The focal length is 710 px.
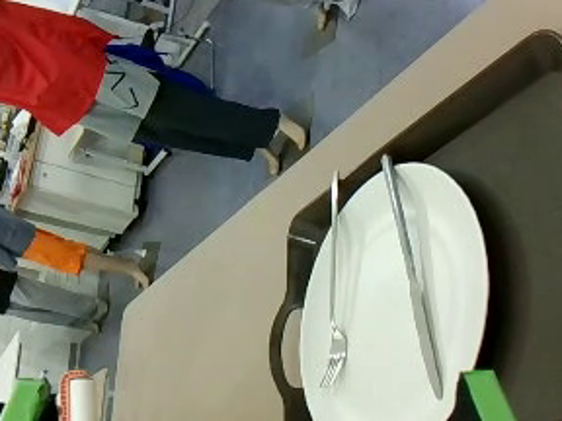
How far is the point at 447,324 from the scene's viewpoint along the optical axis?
1.702 ft

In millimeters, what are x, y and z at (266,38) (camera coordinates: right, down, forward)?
(-69, -821, 3300)

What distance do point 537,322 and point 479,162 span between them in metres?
0.15

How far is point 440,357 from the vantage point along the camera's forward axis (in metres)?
0.52

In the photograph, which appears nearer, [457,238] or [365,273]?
[457,238]

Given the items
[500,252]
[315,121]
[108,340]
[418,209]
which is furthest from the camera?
[108,340]

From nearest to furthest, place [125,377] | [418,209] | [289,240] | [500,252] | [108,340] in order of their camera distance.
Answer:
[500,252], [418,209], [289,240], [125,377], [108,340]

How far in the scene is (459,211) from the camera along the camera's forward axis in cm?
53.2

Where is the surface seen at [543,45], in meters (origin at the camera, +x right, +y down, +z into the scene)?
(0.194, -0.122, 0.490)

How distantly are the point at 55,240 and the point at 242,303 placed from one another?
3.93 metres

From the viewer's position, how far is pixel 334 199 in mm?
682

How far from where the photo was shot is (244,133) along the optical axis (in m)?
2.59

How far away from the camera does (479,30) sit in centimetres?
59.8

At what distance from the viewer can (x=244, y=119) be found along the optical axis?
2585 millimetres

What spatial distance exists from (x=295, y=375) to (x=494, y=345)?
283 millimetres

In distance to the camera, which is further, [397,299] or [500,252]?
[397,299]

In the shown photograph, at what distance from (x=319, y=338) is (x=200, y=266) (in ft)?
1.39

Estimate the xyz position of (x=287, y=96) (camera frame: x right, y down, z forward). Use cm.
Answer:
(2.9, -47.5, 292.1)

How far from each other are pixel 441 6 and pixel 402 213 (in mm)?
1650

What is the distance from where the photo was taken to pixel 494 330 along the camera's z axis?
493 millimetres

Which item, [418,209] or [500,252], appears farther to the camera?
[418,209]

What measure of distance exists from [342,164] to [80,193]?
4397 millimetres

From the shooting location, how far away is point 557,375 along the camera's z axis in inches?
16.98
